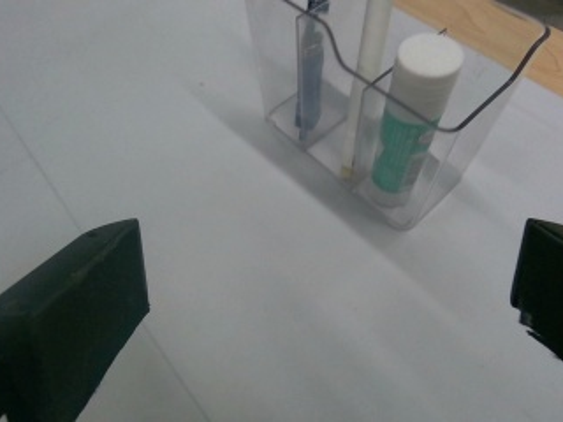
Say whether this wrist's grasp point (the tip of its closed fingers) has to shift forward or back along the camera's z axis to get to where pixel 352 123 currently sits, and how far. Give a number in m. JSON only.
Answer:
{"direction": "forward", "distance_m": 0.072}

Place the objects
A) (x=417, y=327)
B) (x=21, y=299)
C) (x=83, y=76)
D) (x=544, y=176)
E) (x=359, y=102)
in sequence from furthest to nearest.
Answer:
(x=83, y=76)
(x=544, y=176)
(x=417, y=327)
(x=359, y=102)
(x=21, y=299)

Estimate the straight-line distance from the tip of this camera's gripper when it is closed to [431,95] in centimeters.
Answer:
7.7

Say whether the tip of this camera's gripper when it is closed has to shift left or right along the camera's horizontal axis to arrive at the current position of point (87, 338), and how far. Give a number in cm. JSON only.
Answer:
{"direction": "left", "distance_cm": 4.7}

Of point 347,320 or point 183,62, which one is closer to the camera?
point 347,320

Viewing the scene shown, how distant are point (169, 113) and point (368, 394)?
22.2cm

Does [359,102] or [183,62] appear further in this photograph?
[183,62]

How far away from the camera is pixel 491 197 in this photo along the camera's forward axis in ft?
0.741

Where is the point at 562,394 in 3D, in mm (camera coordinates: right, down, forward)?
(130, 85, 172)

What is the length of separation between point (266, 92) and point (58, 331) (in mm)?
200

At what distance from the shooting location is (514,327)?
0.188 metres

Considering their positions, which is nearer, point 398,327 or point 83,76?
point 398,327

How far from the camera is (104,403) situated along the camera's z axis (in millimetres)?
185

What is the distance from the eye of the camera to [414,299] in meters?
0.199

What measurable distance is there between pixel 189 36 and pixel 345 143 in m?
0.197

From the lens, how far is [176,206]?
0.237 metres

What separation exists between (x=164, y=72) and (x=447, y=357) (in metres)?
0.274

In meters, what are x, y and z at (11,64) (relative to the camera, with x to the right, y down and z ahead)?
(-0.220, -0.120, 0.316)

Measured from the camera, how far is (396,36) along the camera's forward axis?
20.6cm

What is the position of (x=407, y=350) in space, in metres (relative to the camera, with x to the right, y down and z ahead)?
(0.062, 0.069, 0.186)

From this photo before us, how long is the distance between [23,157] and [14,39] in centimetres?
13.8

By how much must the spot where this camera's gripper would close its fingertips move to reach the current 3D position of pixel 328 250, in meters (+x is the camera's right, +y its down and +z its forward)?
(0.014, 0.016, 0.104)

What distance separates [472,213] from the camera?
221mm

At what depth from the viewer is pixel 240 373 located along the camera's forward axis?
187 mm

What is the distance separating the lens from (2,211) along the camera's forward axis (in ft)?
0.801

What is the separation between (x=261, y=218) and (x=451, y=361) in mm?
125

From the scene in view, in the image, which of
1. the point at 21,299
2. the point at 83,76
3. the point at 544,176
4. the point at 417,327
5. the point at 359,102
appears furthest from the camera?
the point at 83,76
